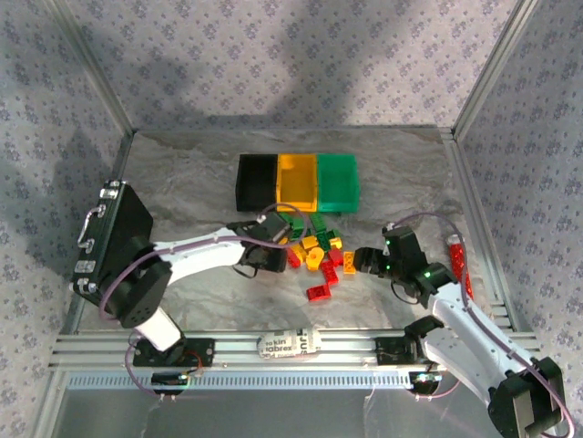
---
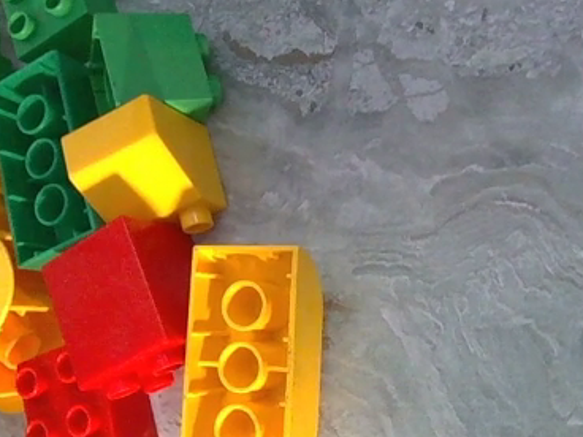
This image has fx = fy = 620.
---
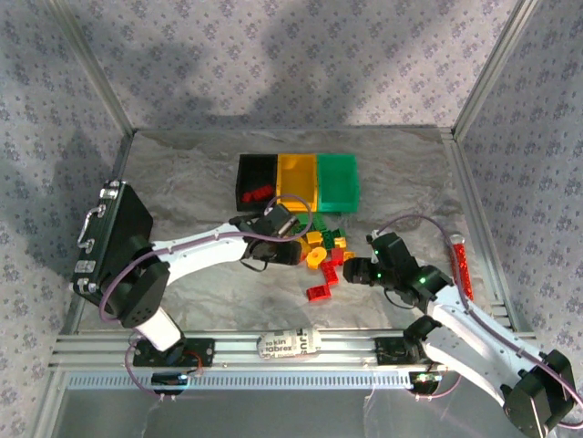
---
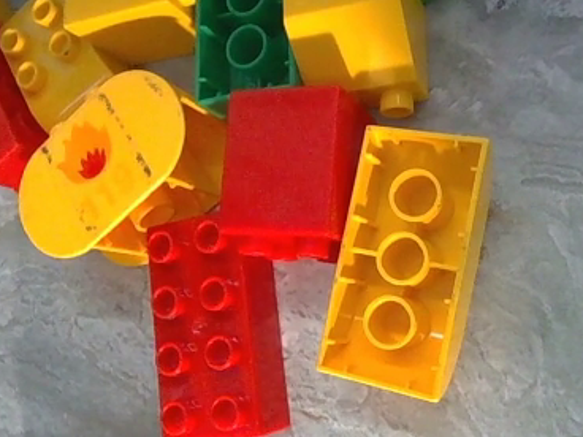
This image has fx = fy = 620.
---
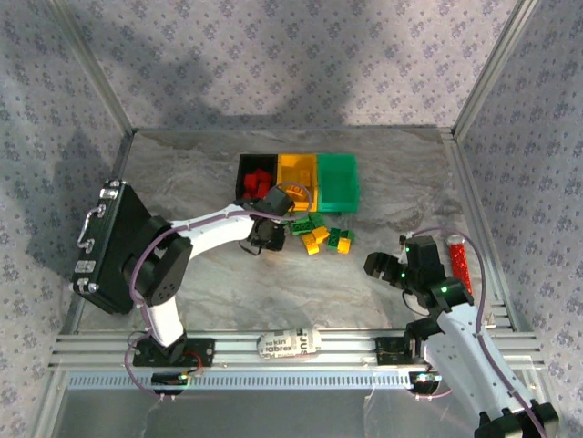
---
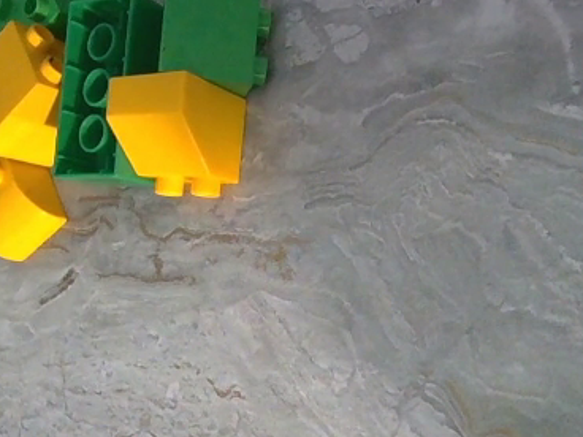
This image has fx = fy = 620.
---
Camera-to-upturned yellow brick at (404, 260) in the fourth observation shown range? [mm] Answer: 154
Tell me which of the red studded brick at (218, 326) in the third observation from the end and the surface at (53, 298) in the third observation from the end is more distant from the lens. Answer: surface at (53, 298) in the third observation from the end
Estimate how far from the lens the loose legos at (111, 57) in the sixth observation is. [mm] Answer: 219
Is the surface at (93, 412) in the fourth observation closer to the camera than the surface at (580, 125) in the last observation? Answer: no
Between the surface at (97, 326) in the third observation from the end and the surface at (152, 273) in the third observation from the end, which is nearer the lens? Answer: surface at (152, 273) in the third observation from the end
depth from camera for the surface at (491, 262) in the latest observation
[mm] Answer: 164
